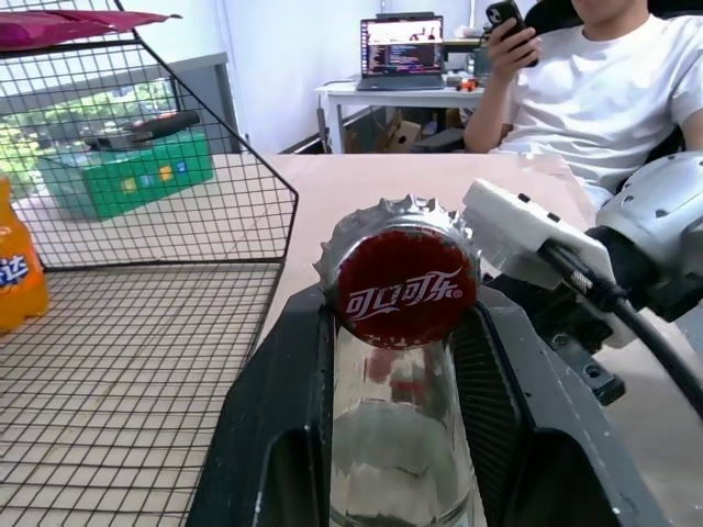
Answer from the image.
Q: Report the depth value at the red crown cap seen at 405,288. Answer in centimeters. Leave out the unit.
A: 7.7
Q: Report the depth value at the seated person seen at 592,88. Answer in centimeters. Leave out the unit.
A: 88.5
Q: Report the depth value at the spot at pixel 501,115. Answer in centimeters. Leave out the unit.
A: 95.7
